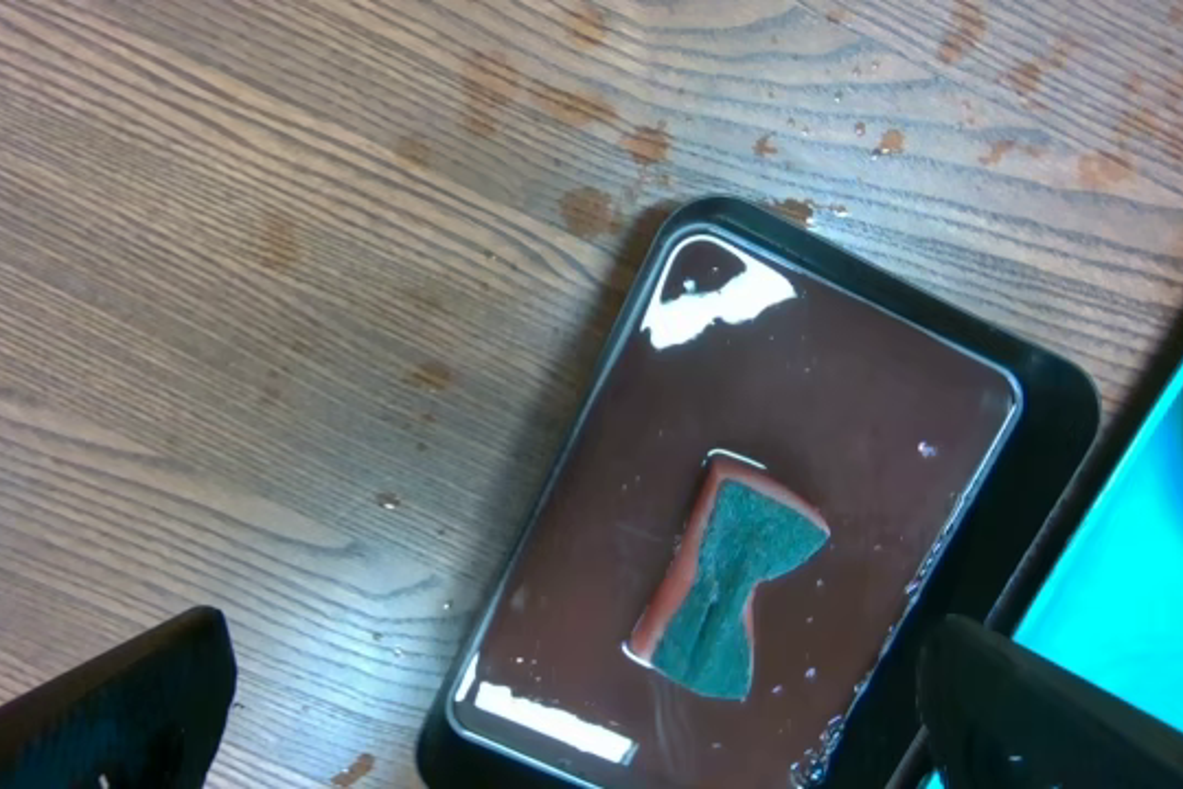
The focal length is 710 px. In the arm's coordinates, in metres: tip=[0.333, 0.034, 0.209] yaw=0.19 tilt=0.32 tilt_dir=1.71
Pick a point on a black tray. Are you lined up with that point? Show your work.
Black tray: pixel (1046, 446)
Going straight down, the gripper lands at: (568, 406)
Offset right in the image ≈ 0.195 m
Offset up in the image ≈ -0.011 m
Image right, in the arm's axes = (cos(yaw), sin(yaw)) = (cos(0.19), sin(0.19)) = (0.982, 0.189)
Image up, in the arm's axes = (-sin(yaw), cos(yaw)) = (-0.189, 0.982)
Move = offset right × image right + offset up × image up = 0.195 × (0.982, 0.189) + (-0.011) × (-0.189, 0.982) = (0.194, 0.026) m
New position = tip + move = (0.333, 0.034) + (0.194, 0.026) = (0.527, 0.060) m
Length of the move = √(0.194² + 0.026²) = 0.196 m
Lined up (within 0.02 m)? 0.196 ≥ 0.02, so no
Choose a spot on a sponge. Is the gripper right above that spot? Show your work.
Sponge: pixel (754, 533)
Going straight down, the gripper lands at: (568, 406)
Offset right in the image ≈ 0.075 m
Offset up in the image ≈ -0.047 m
Image right, in the arm's axes = (cos(yaw), sin(yaw)) = (cos(0.19), sin(0.19)) = (0.982, 0.189)
Image up, in the arm's axes = (-sin(yaw), cos(yaw)) = (-0.189, 0.982)
Move = offset right × image right + offset up × image up = 0.075 × (0.982, 0.189) + (-0.047) × (-0.189, 0.982) = (0.083, -0.032) m
New position = tip + move = (0.333, 0.034) + (0.083, -0.032) = (0.416, 0.002) m
Length of the move = √(0.083² + (-0.032)²) = 0.089 m
Lined up (within 0.02 m)? 0.089 ≥ 0.02, so no
